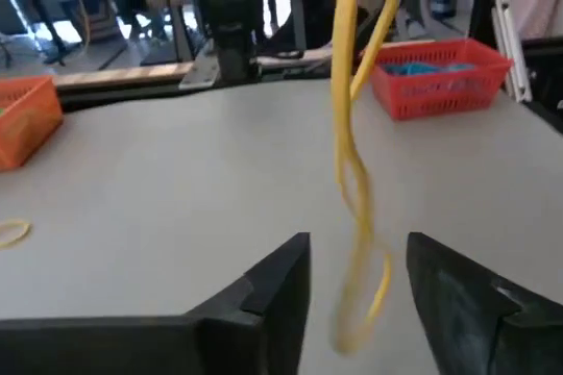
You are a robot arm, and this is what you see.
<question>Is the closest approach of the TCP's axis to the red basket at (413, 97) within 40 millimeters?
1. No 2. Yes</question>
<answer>1. No</answer>
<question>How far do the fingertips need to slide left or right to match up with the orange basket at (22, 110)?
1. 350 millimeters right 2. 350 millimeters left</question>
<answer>2. 350 millimeters left</answer>
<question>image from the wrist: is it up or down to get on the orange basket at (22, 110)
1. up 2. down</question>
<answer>1. up</answer>
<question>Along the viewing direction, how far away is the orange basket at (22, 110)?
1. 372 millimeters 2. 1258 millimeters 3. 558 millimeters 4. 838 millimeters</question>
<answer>1. 372 millimeters</answer>
